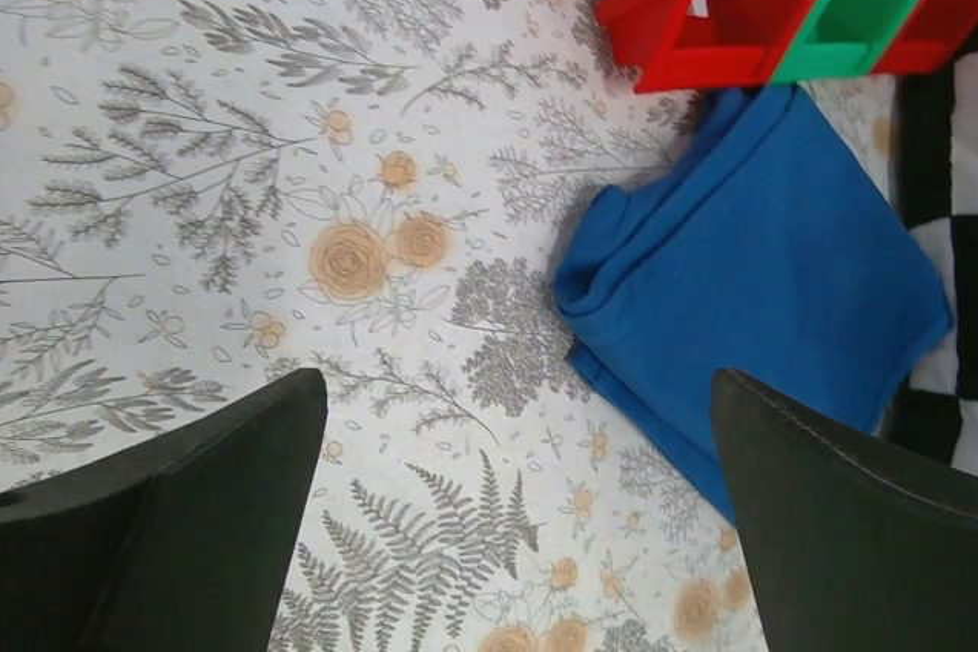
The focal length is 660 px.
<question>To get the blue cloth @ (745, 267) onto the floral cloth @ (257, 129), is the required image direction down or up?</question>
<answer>Up.</answer>
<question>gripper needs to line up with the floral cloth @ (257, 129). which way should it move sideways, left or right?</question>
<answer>Left.</answer>
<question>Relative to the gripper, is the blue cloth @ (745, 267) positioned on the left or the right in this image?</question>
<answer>Right.</answer>
